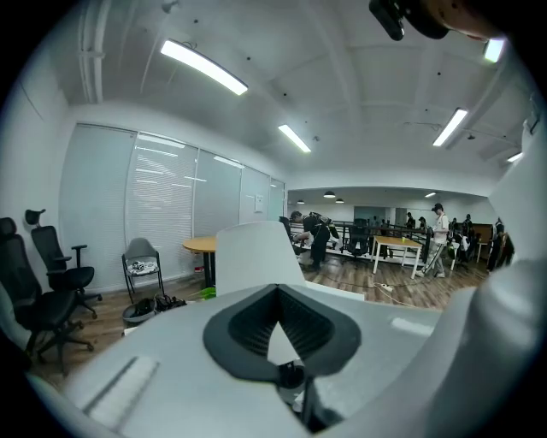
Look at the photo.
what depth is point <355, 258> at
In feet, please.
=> 9.8
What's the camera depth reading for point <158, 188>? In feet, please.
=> 5.0
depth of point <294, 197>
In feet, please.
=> 16.7
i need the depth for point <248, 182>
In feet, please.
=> 9.8
